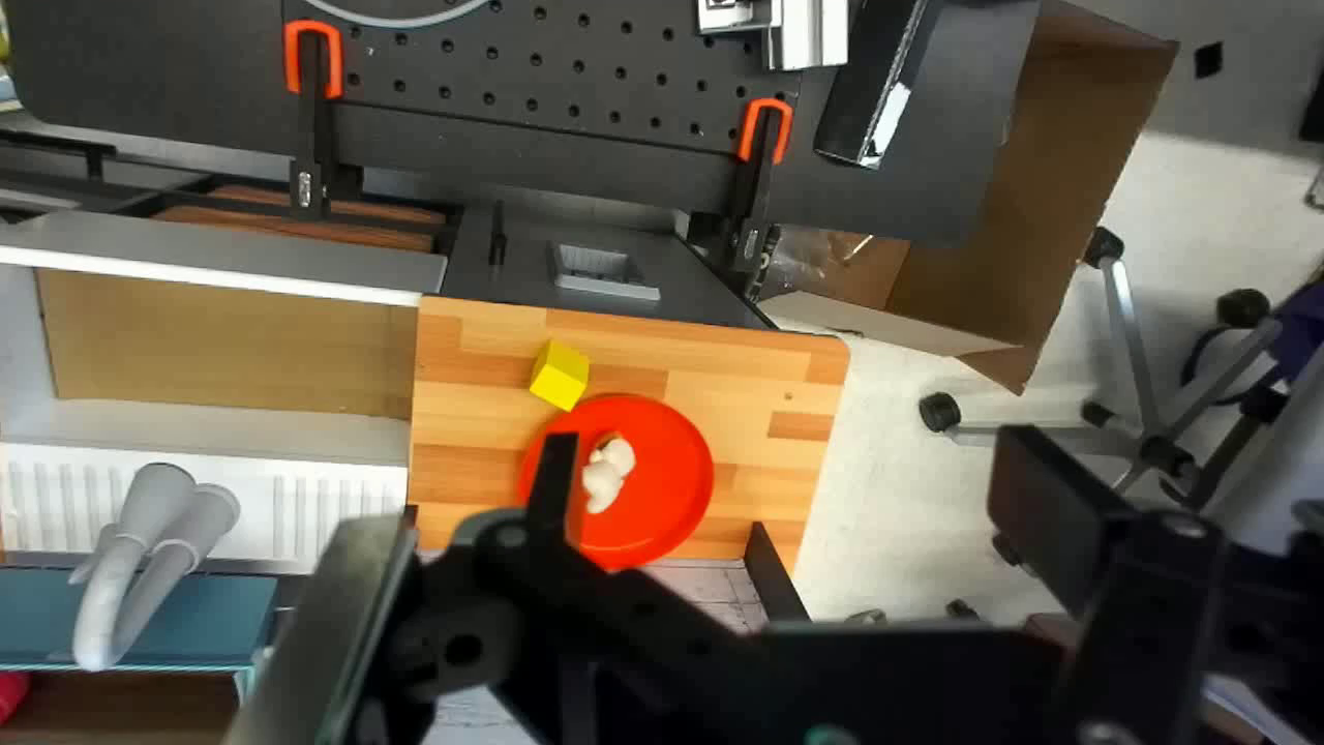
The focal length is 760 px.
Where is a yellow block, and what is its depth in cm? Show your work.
Location: (559, 376)
Opposite edges: (550, 404), (572, 347)
Size in pixels = √((572 − 550)² + (404 − 347)²) = 61 px
Actual size ≈ 5.3 cm
Distance from the camera = focal length × actual size ÷ size in pixels = 760 × 5.3 ÷ 61 = 66.0 cm
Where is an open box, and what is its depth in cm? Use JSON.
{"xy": [1071, 133], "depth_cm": 99.1}
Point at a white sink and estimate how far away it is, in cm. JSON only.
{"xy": [207, 423], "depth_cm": 71.3}
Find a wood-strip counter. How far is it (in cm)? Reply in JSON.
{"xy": [713, 373], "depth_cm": 70.3}
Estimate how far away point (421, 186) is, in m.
1.181
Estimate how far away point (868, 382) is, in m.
1.418
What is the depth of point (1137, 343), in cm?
134.0
